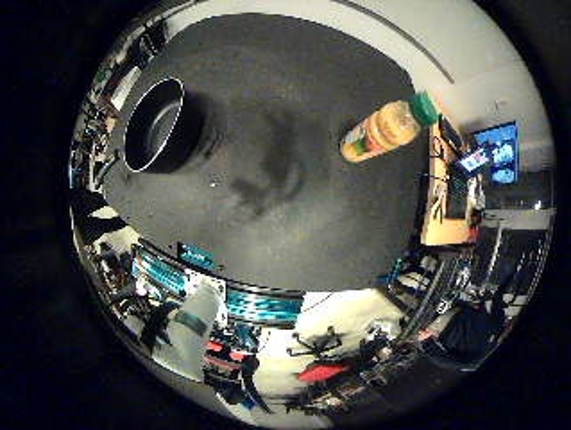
Question: From the camera, how far is point <285, 88>?
Answer: Roughly 9.2 inches from the viewpoint.

Question: Is the dark round table at <285, 108> at a shallower depth than the orange bottle at <383, 129>? True or false?
Answer: False

Question: I'd like the distance from the camera to point <276, 122>.
Answer: I'd estimate 9.8 inches.

Question: Report the depth value at point <212, 97>.
Answer: That's 9.1 inches.

Question: How much is the distance from point <376, 201> to the orange bottle at <383, 129>?
Answer: They're about 8.0 inches apart.

Question: What distance separates point <276, 122> from the dark round table at <285, 108>?
Answer: Somewhere around 1.7 inches.

Question: What's the depth to point <376, 201>?
Answer: About 11.1 inches from the camera.

Question: I want to know how far point <398, 230> is from the camera.
Answer: It's 11.7 inches away.

